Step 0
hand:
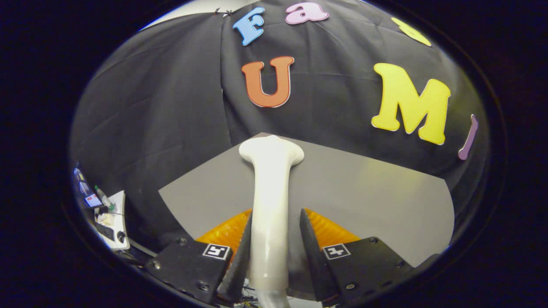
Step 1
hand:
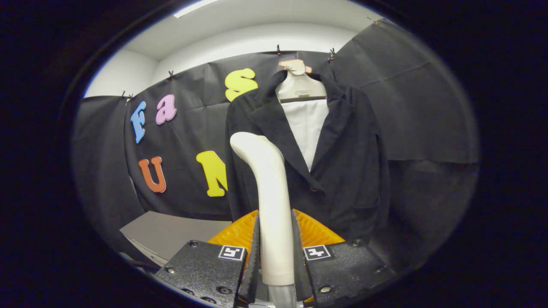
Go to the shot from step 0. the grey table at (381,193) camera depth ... 0.156 metres
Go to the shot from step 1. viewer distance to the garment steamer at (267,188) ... 0.126 metres
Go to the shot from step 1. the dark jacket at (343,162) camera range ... 0.292 metres
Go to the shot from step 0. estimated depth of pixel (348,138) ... 0.568 metres
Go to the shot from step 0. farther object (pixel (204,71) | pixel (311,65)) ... pixel (204,71)
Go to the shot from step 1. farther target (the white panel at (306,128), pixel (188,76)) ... pixel (188,76)
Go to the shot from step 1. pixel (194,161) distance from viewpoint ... 0.710 metres
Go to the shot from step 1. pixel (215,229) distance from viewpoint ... 0.398 metres
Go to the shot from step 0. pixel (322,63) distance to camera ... 0.436 metres
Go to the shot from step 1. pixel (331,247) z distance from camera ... 0.062 metres
